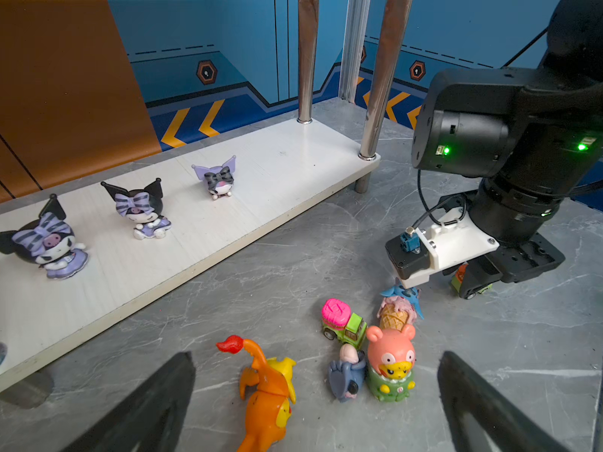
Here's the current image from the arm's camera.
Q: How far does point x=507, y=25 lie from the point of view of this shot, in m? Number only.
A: 0.491
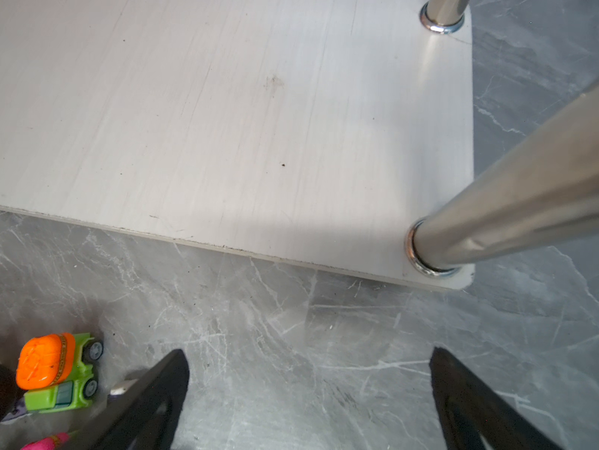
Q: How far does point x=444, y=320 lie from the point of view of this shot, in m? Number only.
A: 0.183
